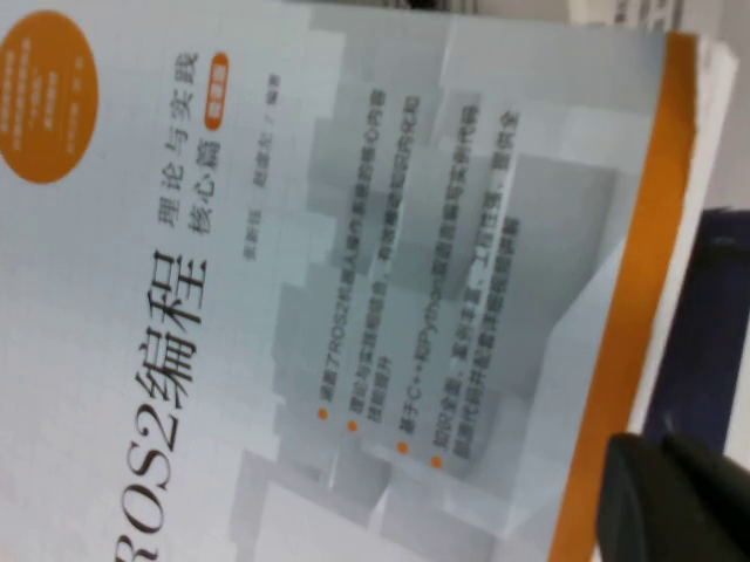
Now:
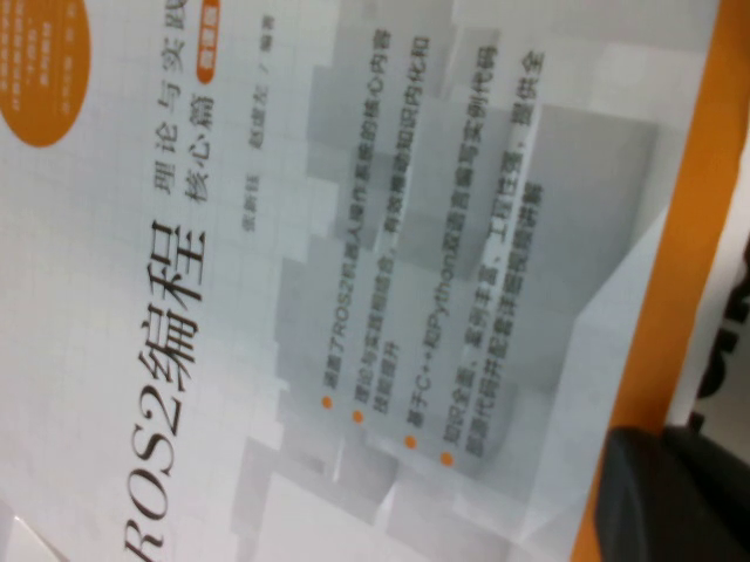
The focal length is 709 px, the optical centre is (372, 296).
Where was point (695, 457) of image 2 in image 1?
on the gripper
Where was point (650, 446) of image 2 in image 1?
on the gripper
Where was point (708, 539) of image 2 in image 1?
on the gripper
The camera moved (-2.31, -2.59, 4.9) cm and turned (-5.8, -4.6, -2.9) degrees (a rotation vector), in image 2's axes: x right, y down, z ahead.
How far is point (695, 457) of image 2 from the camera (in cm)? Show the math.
In image 1: it moves with the camera, so can't triangulate
Estimated depth ≈ 10.5 cm
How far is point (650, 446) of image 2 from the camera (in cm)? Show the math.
In image 1: it moves with the camera, so can't triangulate
Estimated depth ≈ 10.8 cm
